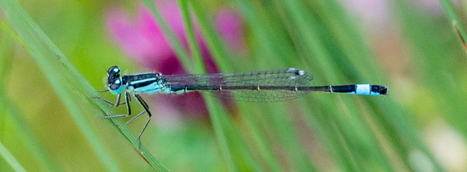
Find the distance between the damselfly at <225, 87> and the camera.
5.9 centimetres
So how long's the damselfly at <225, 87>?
3.3 centimetres
